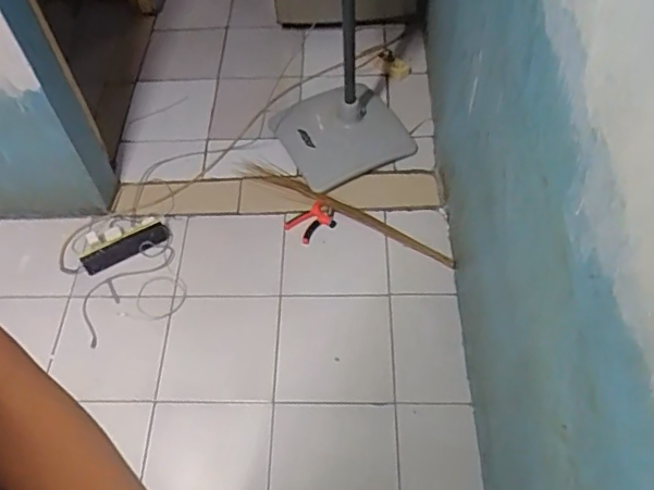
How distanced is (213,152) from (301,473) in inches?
39.70

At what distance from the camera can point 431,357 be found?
1.530m

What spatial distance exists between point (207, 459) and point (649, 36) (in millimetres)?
1226

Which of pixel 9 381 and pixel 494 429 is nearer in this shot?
pixel 9 381

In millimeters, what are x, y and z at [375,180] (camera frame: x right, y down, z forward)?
(148, -195, 1838)

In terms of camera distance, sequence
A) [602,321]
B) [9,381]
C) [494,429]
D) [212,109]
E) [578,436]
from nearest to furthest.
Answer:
1. [9,381]
2. [602,321]
3. [578,436]
4. [494,429]
5. [212,109]

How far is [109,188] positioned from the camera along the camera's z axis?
1.719 m

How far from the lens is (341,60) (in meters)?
1.928

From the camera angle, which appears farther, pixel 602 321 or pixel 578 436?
pixel 578 436

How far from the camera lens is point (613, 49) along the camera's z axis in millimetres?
735

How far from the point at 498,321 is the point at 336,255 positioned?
1.548 feet

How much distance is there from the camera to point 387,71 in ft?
6.889

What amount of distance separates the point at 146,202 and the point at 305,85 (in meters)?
0.644

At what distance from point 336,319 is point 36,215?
2.951ft

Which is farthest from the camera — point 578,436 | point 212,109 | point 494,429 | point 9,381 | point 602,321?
point 212,109

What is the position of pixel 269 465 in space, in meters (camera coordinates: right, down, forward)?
(-0.134, 0.510, 1.421)

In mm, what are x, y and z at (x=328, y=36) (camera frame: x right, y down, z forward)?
(3, -729, 2089)

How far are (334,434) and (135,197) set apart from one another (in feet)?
3.016

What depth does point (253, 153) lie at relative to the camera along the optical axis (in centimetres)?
189.0

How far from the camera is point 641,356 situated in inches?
24.76

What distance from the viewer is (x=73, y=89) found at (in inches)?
60.03

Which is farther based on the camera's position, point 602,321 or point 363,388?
point 363,388

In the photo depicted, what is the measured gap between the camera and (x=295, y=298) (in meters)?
1.625
